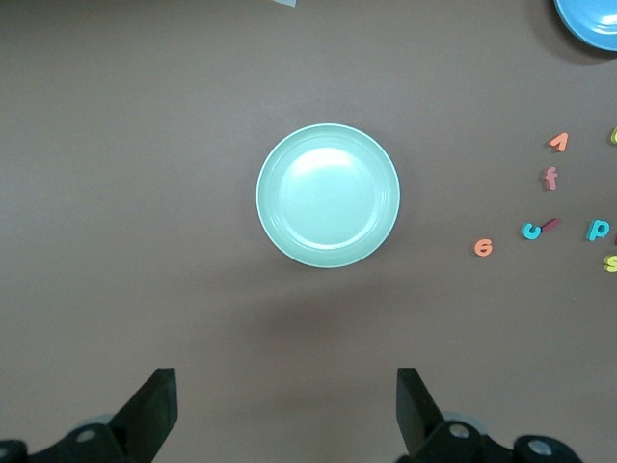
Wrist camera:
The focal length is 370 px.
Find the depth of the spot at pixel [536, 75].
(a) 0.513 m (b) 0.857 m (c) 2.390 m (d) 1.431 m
a
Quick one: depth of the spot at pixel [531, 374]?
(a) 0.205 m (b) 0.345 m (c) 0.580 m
c
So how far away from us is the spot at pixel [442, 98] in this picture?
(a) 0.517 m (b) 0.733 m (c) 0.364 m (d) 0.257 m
a
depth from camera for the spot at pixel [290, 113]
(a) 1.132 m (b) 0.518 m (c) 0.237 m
b
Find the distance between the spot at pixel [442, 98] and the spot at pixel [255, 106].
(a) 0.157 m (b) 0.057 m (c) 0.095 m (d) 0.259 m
d
